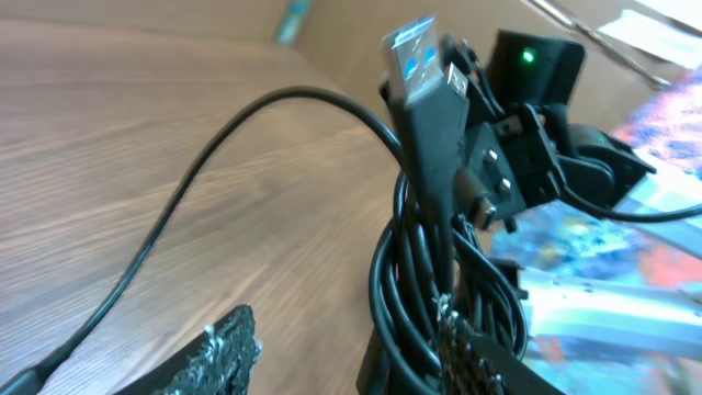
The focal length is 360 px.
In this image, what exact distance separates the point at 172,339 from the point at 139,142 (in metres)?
0.285

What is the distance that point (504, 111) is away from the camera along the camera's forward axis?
263 mm

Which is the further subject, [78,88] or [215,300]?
[78,88]

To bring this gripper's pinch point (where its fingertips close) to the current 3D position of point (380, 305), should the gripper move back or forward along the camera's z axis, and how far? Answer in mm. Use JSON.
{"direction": "forward", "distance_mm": 23}

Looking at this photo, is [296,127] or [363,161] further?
[363,161]

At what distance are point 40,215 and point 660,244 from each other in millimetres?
1106

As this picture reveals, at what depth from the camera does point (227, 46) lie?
2.728 feet

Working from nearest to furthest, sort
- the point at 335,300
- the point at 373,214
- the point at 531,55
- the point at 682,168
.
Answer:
the point at 531,55 < the point at 335,300 < the point at 373,214 < the point at 682,168

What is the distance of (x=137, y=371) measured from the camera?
30.1 centimetres

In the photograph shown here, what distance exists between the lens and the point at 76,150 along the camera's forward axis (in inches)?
16.54

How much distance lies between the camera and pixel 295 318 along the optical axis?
420 millimetres

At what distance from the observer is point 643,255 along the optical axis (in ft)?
2.684

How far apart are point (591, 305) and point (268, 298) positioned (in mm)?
346

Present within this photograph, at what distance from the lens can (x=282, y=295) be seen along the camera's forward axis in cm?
43.3

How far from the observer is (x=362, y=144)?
0.847 metres

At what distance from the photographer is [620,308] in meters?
0.351

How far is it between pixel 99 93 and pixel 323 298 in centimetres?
43.1

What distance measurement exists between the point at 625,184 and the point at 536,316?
0.156m

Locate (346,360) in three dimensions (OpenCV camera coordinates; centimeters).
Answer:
(-0.7, 19.0, 41.7)

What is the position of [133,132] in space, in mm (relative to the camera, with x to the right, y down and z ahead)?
(-303, -91, 490)

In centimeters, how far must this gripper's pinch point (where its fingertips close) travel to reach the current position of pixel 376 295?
2.6

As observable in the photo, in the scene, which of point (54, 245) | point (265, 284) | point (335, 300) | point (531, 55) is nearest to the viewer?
point (531, 55)

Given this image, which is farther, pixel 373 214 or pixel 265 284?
pixel 373 214

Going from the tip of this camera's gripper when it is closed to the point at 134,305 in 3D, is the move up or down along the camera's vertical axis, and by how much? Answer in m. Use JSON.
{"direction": "down", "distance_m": 0.068}

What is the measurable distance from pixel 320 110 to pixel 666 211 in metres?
0.688

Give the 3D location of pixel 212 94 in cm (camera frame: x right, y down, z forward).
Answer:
(-25.9, -19.1, 65.7)

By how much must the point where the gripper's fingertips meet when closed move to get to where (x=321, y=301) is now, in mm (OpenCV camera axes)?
(-38, 99, 364)
